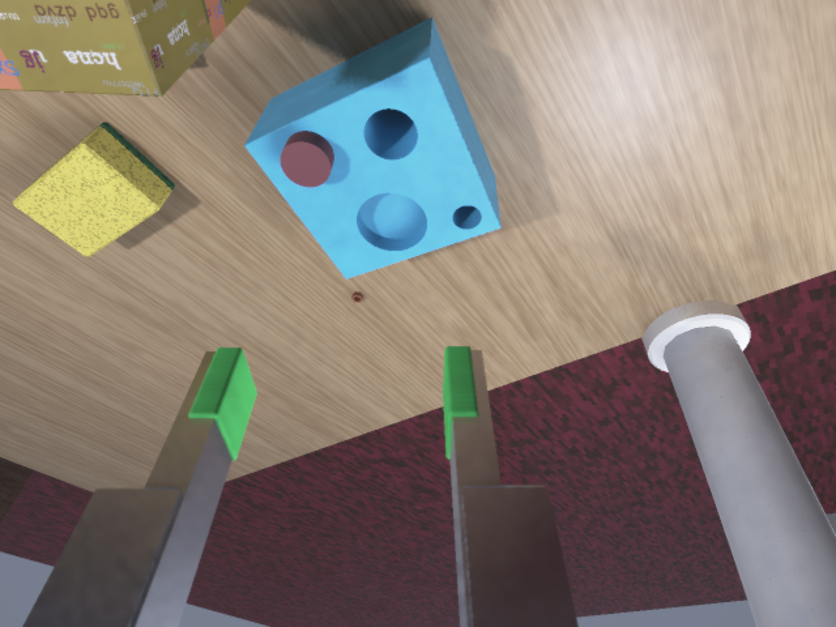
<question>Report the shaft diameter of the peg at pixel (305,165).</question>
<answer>1 in</answer>
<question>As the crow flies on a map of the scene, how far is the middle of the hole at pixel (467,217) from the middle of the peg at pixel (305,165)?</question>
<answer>4 in</answer>
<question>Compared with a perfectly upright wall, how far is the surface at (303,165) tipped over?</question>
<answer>90 degrees</answer>
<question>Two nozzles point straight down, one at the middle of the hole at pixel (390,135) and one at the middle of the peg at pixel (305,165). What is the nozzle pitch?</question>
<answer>2 in</answer>
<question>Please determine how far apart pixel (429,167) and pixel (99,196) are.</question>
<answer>10 in</answer>
